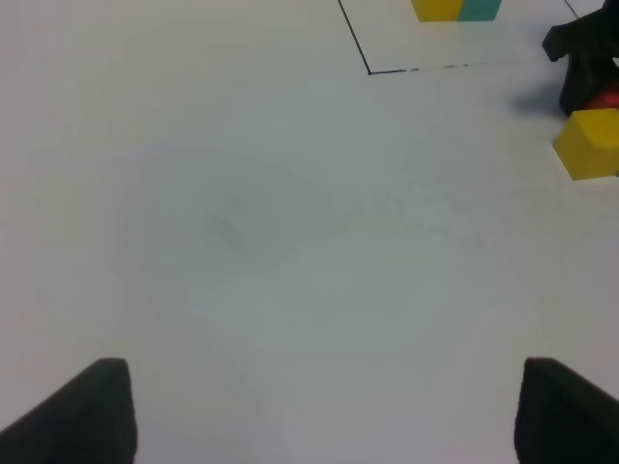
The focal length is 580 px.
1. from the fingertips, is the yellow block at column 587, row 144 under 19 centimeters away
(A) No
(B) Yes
A
